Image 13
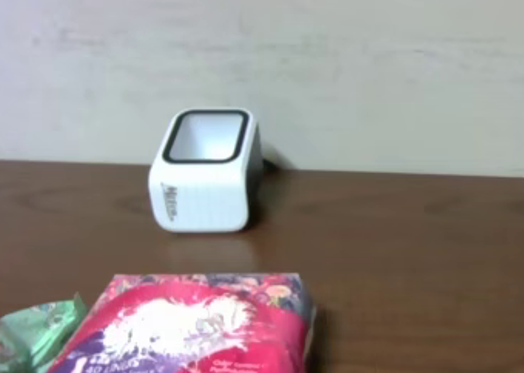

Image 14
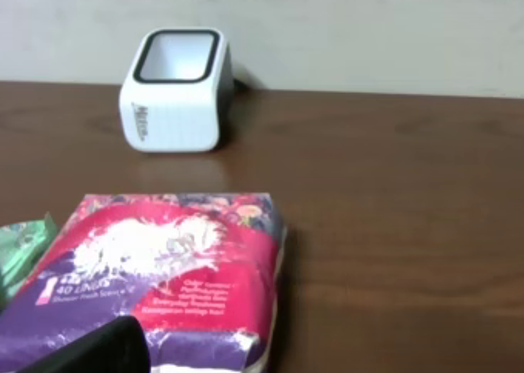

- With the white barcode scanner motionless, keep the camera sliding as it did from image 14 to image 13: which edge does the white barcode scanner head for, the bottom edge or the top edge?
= the bottom edge
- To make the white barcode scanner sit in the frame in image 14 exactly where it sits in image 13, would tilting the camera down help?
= no
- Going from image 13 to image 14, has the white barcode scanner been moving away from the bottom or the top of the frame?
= the bottom
